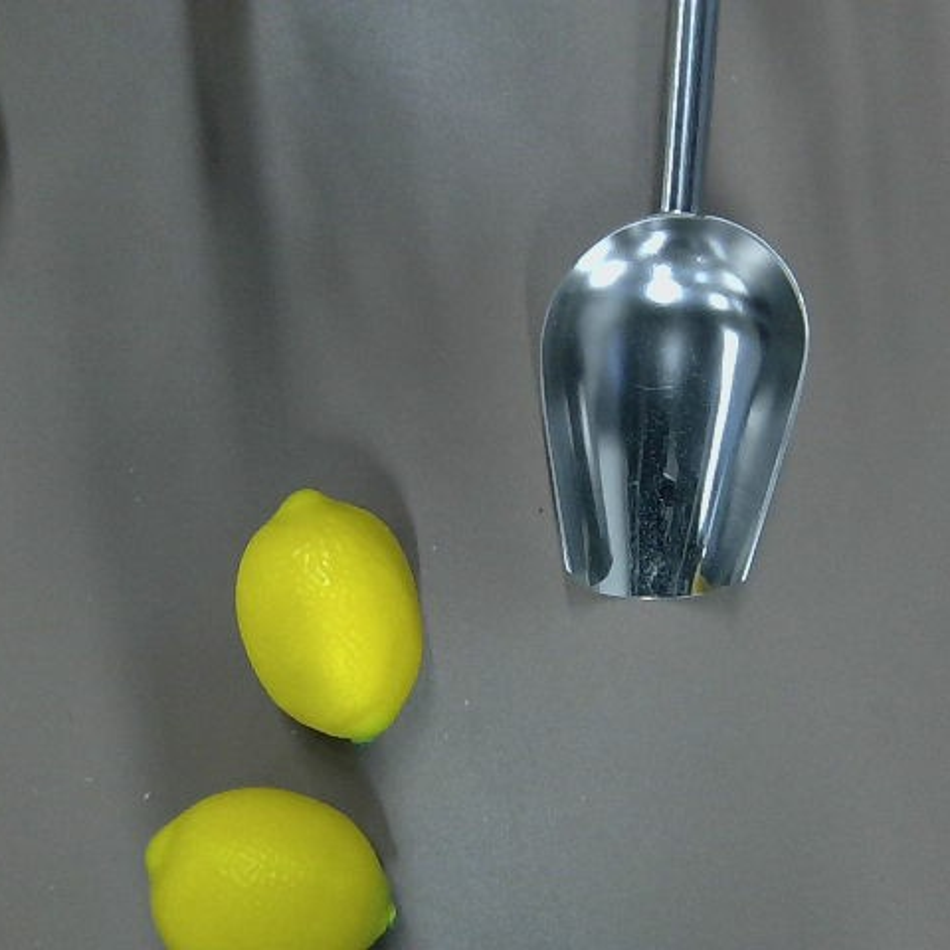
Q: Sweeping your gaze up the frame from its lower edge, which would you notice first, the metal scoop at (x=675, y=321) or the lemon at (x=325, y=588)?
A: the lemon
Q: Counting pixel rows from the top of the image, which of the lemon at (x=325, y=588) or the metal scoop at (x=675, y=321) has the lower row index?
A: the metal scoop
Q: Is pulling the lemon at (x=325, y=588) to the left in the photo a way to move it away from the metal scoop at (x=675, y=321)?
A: yes
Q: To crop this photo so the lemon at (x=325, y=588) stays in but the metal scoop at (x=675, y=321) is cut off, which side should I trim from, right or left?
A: right
